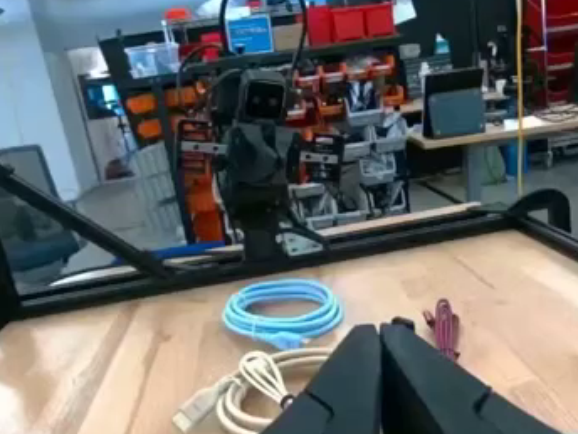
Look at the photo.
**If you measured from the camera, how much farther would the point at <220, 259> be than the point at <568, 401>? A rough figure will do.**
432 mm

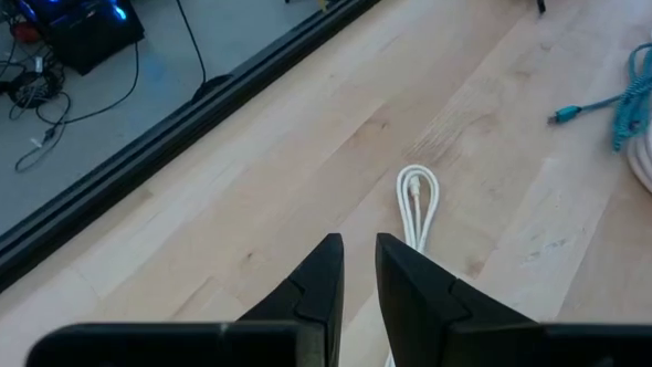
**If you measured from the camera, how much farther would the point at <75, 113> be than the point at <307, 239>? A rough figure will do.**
1509 mm

